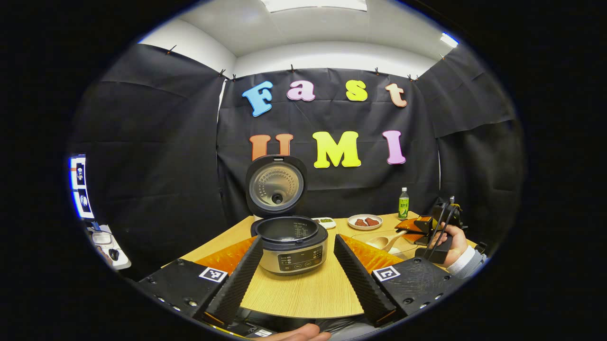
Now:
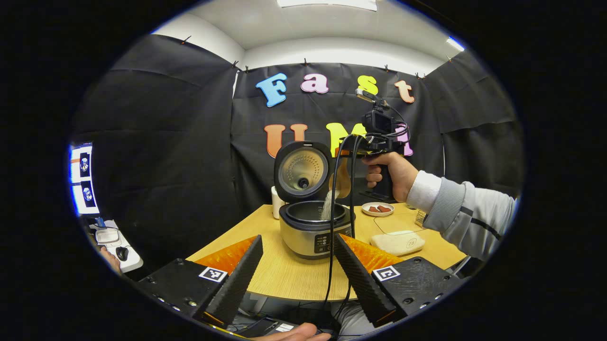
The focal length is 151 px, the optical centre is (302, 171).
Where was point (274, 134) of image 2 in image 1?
[259, 145]
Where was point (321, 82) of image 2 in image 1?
[307, 89]
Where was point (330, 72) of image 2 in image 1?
[317, 78]
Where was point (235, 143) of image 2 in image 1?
[221, 154]
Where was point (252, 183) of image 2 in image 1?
[239, 194]
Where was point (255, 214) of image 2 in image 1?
[238, 226]
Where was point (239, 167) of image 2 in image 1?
[226, 178]
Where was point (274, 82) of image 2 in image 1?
[260, 91]
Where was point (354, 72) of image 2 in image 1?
[342, 77]
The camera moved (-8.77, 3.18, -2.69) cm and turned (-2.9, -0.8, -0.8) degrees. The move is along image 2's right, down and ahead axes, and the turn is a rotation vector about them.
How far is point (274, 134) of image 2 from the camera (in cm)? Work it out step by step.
In image 1: (259, 145)
Lens distortion: too large to triangulate
Depth by eye ≈ 107.8 cm
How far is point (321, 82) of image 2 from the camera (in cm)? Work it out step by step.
In image 1: (307, 89)
Lens distortion: too large to triangulate
Depth by eye ≈ 104.1 cm
